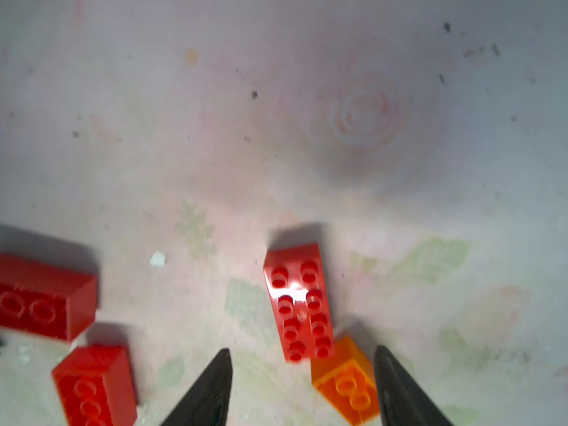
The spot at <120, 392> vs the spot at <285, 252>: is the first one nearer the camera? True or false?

False.

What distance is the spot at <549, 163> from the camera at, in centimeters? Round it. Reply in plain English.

That's 12 cm.

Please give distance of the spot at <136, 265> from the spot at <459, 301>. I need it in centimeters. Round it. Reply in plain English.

Estimated: 21 cm.

